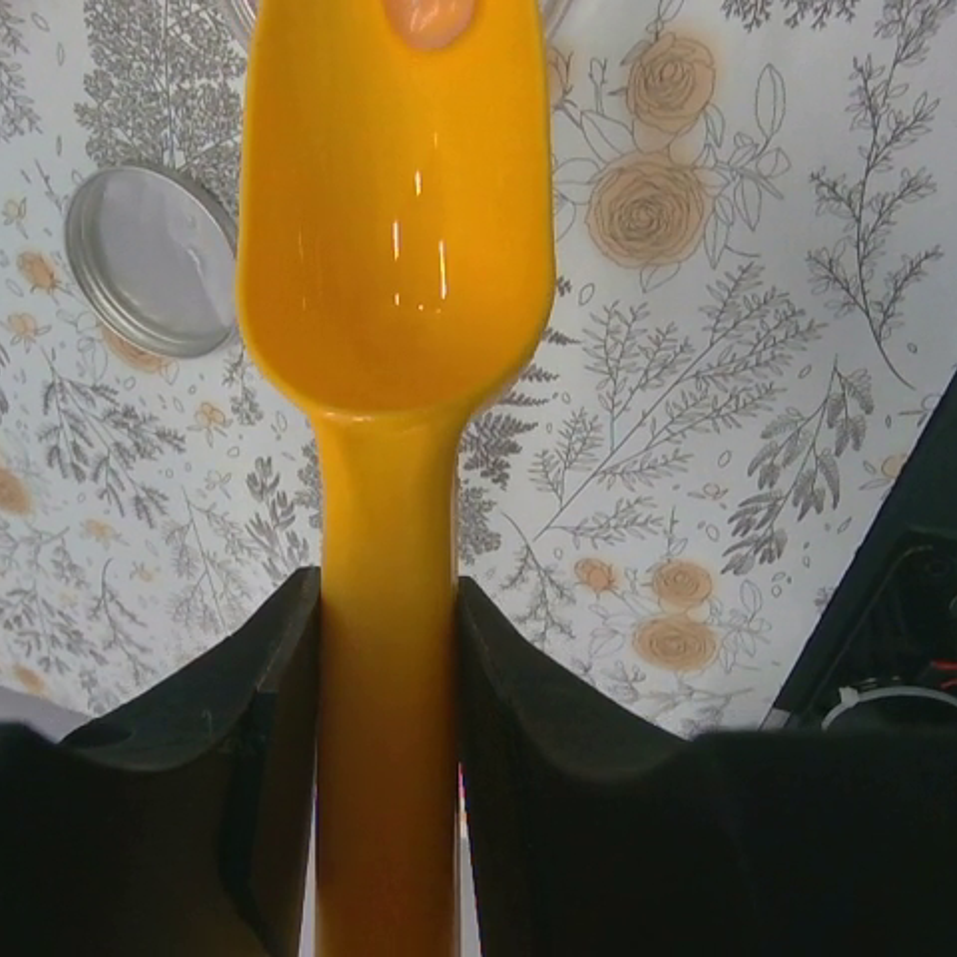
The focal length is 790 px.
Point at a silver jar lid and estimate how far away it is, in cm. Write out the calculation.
Position in the image: (152, 238)
Edges: (148, 167), (152, 351)
Size in the image = √((152 − 148)² + (351 − 167)²) = 184 px
Physical size ≈ 8.3 cm
Depth = focal length × physical size / size in the image = 790 × 8.3 / 184 = 35.6 cm
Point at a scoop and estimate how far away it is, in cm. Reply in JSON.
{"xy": [395, 230], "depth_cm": 16.1}
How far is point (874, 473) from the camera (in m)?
0.300
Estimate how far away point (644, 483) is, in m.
0.336
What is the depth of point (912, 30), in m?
0.217
